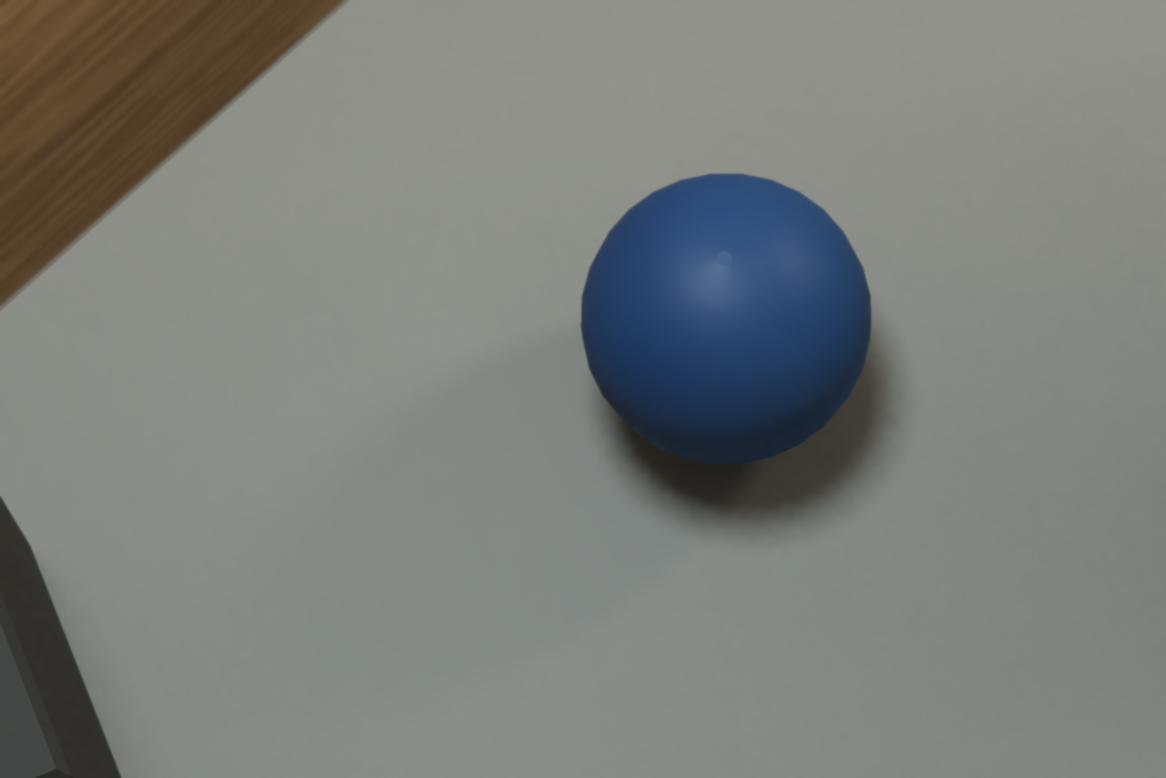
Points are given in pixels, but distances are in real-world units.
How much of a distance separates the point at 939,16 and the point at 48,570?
10.12 inches

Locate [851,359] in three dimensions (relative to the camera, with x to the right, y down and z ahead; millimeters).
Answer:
(60, -7, 758)

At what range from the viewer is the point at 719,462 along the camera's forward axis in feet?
2.529

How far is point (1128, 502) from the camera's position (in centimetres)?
78.8

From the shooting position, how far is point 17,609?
67.6 centimetres

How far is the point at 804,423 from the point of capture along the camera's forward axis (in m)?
0.758

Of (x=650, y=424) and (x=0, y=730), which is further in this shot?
(x=650, y=424)

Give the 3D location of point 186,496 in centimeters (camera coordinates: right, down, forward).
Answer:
(-9.4, 2.6, 80.0)

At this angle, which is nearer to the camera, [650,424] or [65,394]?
[650,424]

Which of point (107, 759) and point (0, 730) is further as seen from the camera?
point (107, 759)

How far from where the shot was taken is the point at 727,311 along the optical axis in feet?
2.430

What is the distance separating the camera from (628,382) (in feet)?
2.476

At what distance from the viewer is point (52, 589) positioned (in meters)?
0.793

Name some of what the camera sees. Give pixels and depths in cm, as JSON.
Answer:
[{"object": "ball", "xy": [726, 318], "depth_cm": 74.1}]

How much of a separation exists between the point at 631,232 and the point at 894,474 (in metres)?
0.091

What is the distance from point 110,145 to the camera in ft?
4.443
